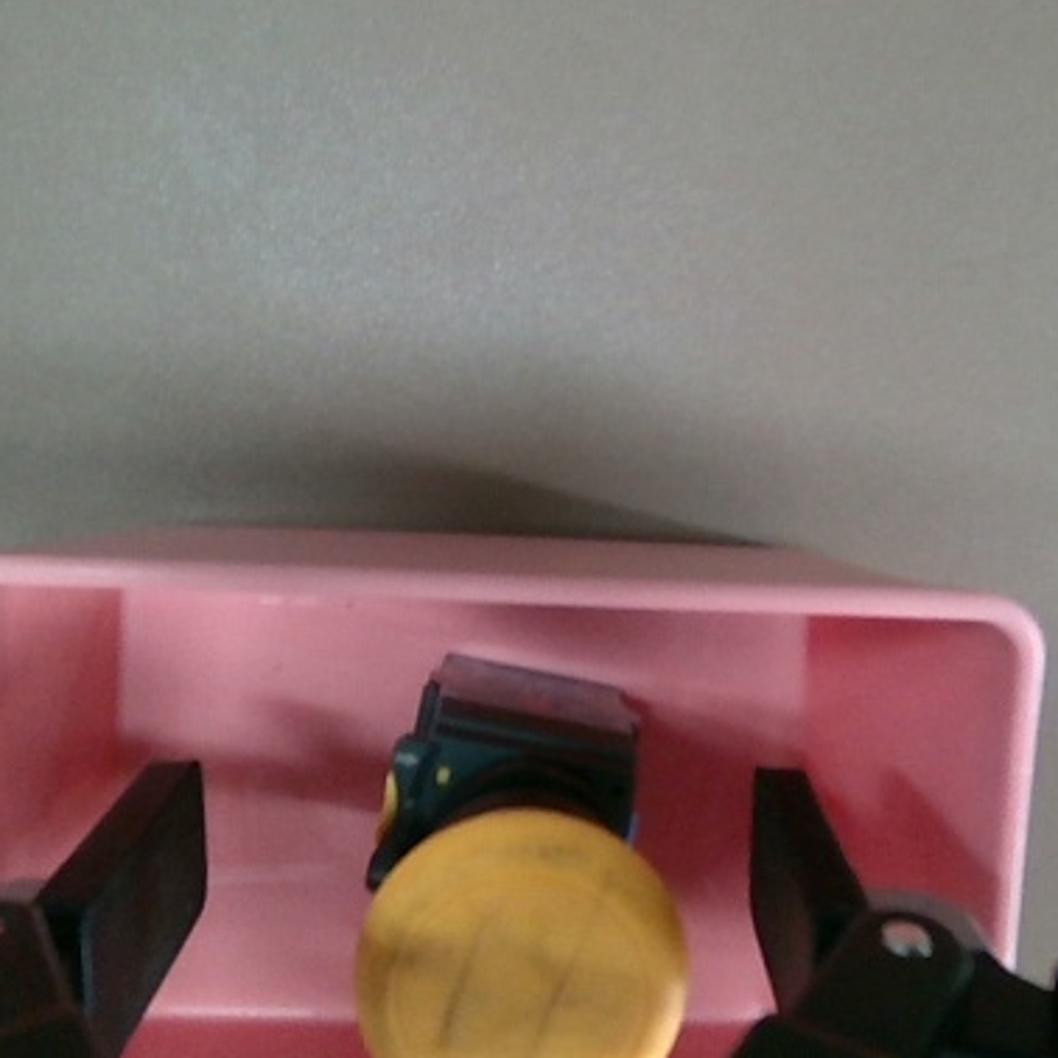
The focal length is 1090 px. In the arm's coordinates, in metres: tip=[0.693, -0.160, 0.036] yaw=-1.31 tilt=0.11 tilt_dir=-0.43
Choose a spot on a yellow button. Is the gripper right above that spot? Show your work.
Yellow button: pixel (524, 955)
Spot straight below the gripper: (487, 807)
Gap right in the image ~ 0.004 m
Gap up in the image ~ 0.000 m
Image right, in the arm's axes = (cos(yaw), sin(yaw)) = (cos(-1.31), sin(-1.31)) = (0.258, -0.966)
Image up, in the arm's axes = (-sin(yaw), cos(yaw)) = (0.966, 0.258)
Move = gap right * image right + gap up * image up = 0.004 * (0.258, -0.966) + 0.000 * (0.966, 0.258) = (0.001, -0.004) m
Target = tip + move = (0.693, -0.160) + (0.001, -0.004) = (0.694, -0.164) m
Length of the move = sqrt(0.001**2 + (-0.004)**2) = 0.004 m
Lined up (within 0.02 m)? 0.004 < 0.02, so yes
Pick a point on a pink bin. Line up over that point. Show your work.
Pink bin: pixel (261, 653)
Spot straight below the gripper: (487, 807)
Gap right in the image ~ -0.040 m
Gap up in the image ~ 0.016 m
Image right, in the arm's axes = (cos(yaw), sin(yaw)) = (cos(-1.31), sin(-1.31)) = (0.258, -0.966)
Image up, in the arm's axes = (-sin(yaw), cos(yaw)) = (0.966, 0.258)
Move = gap right * image right + gap up * image up = -0.040 * (0.258, -0.966) + 0.016 * (0.966, 0.258) = (0.005, 0.043) m
Target = tip + move = (0.693, -0.160) + (0.005, 0.043) = (0.698, -0.117) m
Length of the move = sqrt(0.005**2 + 0.043**2) = 0.043 m
Lined up before the move (within 0.02 m)? 0.043 >= 0.02, so no
